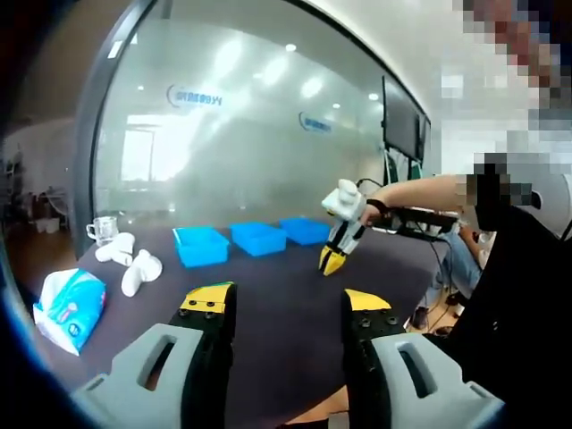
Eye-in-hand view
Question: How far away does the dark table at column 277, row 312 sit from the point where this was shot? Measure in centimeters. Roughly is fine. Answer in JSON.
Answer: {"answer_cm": 26}

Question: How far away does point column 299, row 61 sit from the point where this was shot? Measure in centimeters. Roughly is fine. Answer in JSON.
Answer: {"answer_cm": 83}

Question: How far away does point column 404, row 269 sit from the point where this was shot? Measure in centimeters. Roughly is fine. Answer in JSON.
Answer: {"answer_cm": 40}

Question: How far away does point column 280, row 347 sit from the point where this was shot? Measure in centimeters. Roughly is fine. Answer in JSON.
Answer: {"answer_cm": 19}

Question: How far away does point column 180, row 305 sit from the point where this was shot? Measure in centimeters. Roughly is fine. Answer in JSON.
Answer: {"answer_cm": 23}

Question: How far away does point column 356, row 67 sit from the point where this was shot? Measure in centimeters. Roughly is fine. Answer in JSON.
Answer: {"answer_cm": 112}

